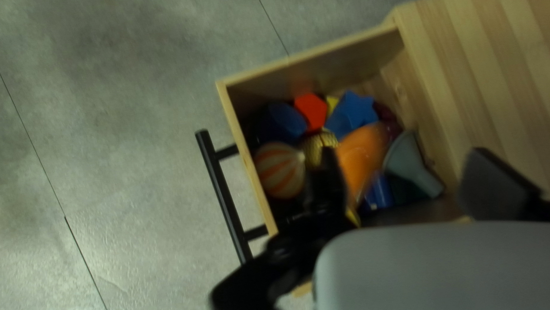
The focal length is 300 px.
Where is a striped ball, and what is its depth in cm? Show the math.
Pixel: (278, 158)
Edge pixels: (276, 142), (283, 198)
Size in the image = √((283 - 276)² + (198 - 142)²) = 56 px
Physical size ≈ 5.2 cm
Distance from the camera = focal length × physical size / size in the image = 300 × 5.2 / 56 = 27.9 cm
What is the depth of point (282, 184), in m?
0.27
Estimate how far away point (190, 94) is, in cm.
36.1
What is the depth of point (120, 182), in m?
0.34
